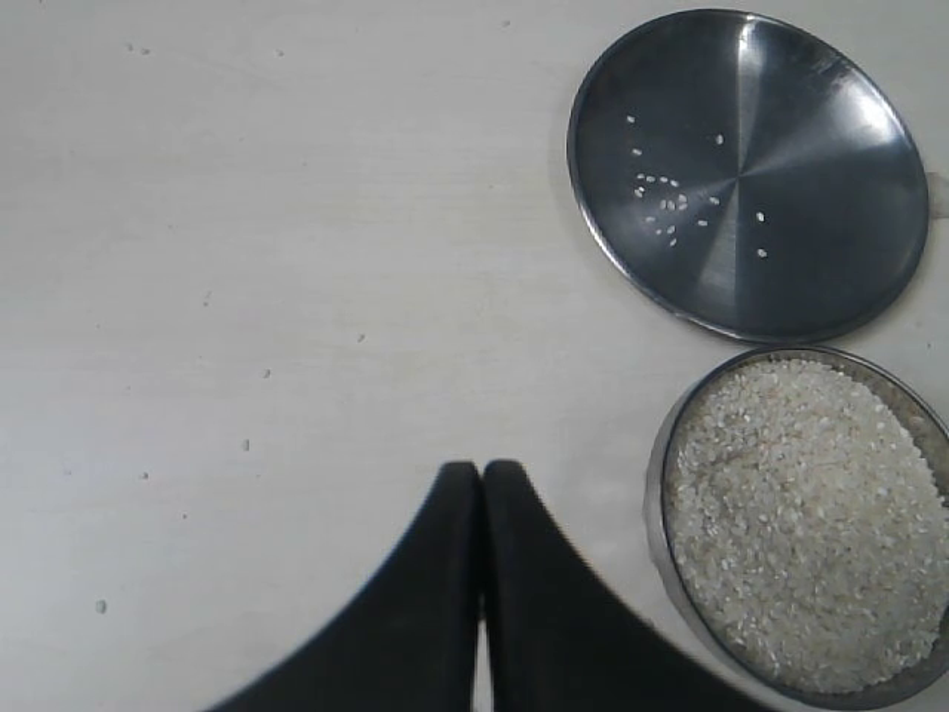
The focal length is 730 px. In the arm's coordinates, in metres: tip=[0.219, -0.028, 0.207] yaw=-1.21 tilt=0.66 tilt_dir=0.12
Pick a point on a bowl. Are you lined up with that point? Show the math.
Bowl: at (930, 436)
Where the gripper would land, going straight down: (385, 526)
Offset right in the picture ≈ 0.228 m
Offset up in the picture ≈ 0.039 m
Picture right, in the arm's axes = (cos(yaw), sin(yaw)) = (cos(-1.21), sin(-1.21)) = (0.353, -0.936)
Picture up, in the arm's axes = (-sin(yaw), cos(yaw)) = (0.936, 0.353)
Move = offset right · picture right + offset up · picture up = 0.228 · (0.353, -0.936) + 0.039 · (0.936, 0.353) = (0.117, -0.200) m
Target = tip + move = (0.219, -0.028) + (0.117, -0.200) = (0.336, -0.228) m
Distance to move = √(0.117² + (-0.200)²) = 0.232 m
Lined up (within 0.02 m)? 0.232 ≥ 0.02, so no
